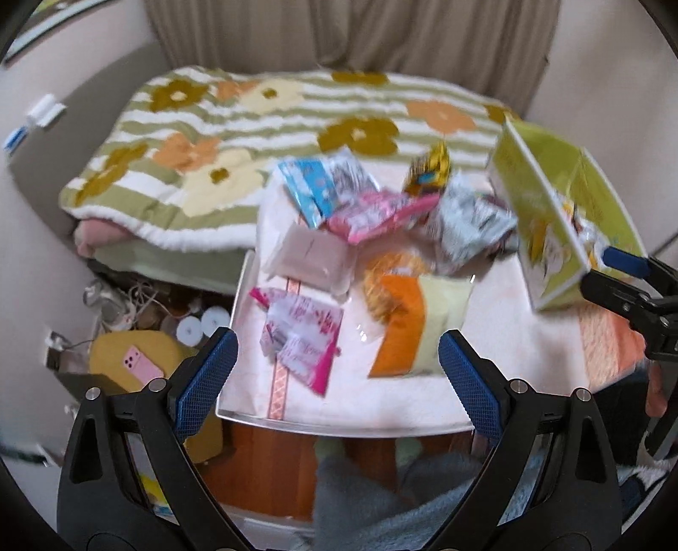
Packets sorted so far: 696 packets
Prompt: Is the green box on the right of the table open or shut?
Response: Open

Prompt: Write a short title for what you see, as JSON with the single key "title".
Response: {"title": "Snack packets on a table beside a bed"}

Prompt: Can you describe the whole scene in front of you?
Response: A white table holds a scattering of colourful packets, with a green box standing at its right side. Behind it is a bed with a striped, flowery cover, and a curtain hangs at the back. Black gripper fingers with blue pads reach in from the bottom and the right.

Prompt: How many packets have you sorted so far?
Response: I have sorted 696 packets so far.

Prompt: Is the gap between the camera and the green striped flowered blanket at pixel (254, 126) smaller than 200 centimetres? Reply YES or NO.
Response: YES

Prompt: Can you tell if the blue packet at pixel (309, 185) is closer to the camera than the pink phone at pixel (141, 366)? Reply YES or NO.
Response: YES

